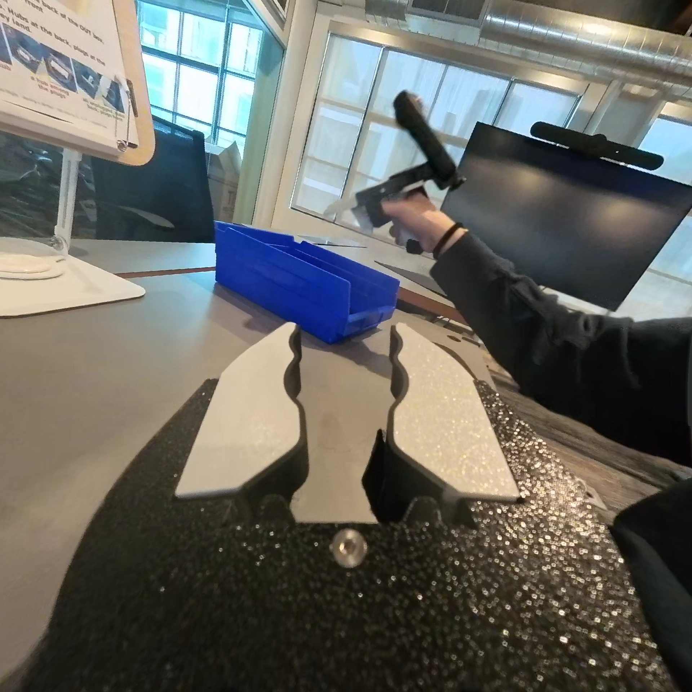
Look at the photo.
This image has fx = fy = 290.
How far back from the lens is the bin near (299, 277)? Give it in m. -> The depth is 0.43 m.
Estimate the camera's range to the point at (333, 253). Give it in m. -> 0.61 m.
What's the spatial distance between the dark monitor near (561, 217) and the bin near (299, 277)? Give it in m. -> Looks like 2.78 m.
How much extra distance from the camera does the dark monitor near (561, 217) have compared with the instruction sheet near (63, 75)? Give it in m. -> About 2.02 m.
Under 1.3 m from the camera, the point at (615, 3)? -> No.
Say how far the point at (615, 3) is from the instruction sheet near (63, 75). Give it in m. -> I'd say 4.20 m.
